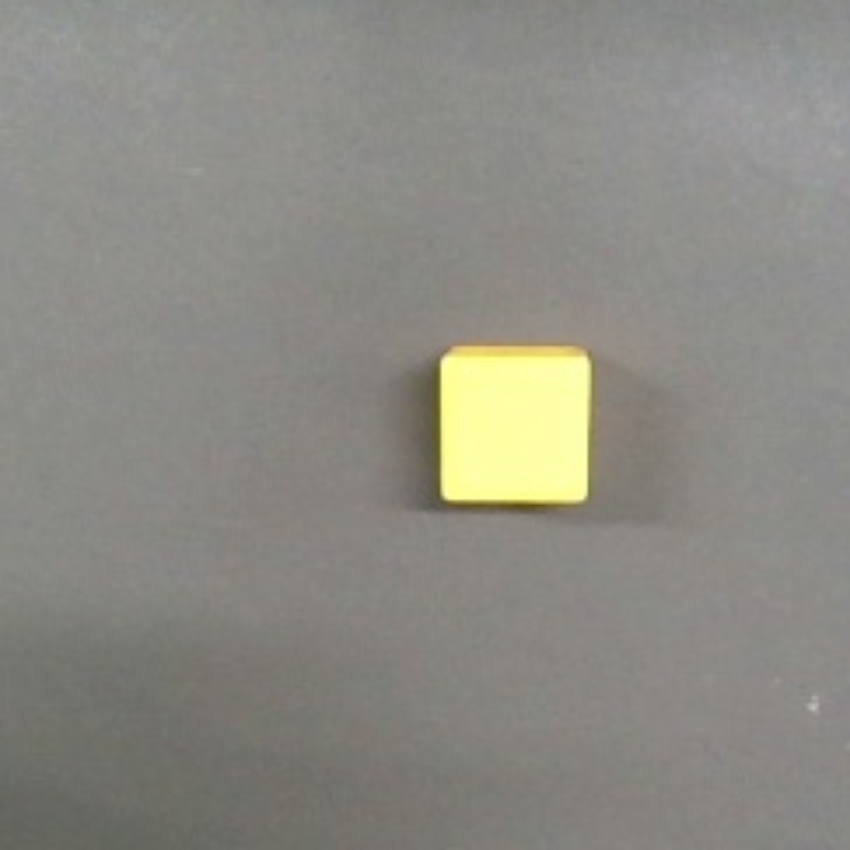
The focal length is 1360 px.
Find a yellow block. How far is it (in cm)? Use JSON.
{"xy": [512, 400], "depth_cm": 45.6}
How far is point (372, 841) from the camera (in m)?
0.559
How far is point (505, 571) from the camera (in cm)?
52.8
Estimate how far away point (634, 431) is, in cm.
51.1
